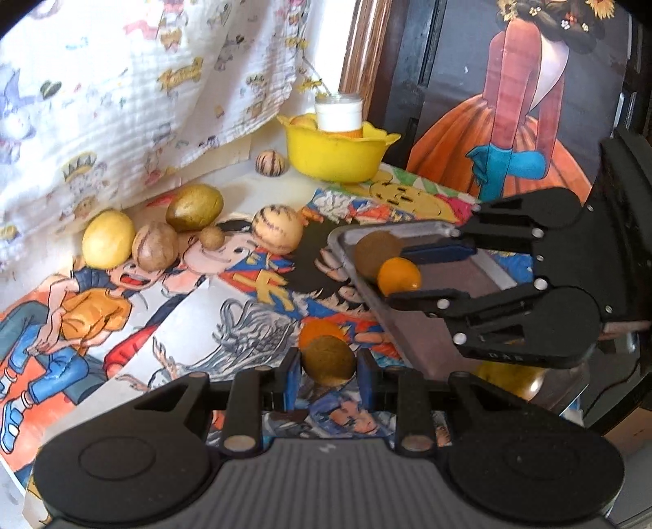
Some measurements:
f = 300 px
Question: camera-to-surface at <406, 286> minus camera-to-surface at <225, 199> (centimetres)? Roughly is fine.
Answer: -19

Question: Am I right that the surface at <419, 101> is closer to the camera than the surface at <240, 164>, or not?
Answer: no

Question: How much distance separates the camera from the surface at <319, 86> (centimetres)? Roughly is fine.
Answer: 46

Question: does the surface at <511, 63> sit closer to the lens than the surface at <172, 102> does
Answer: no

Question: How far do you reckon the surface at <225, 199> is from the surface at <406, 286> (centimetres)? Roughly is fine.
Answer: 30

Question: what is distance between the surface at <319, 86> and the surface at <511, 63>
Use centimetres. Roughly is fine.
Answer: 57

